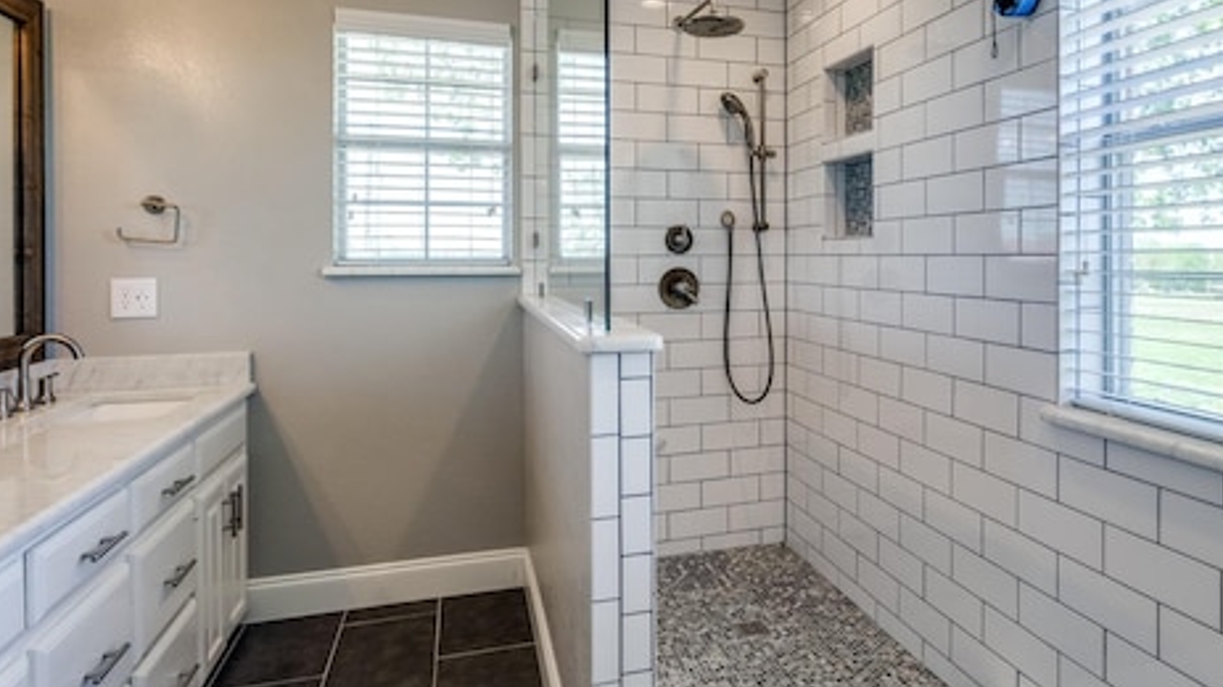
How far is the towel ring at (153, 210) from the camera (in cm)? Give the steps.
Endpoints: (115, 229), (183, 229)
True size ≈ 23.4 cm
Size in the image = 183 − 115 = 68 px
Focal length ≈ 700 px
Depth = focal length × true size / size in the image = 700 × 23.4 / 68 = 240.9 cm
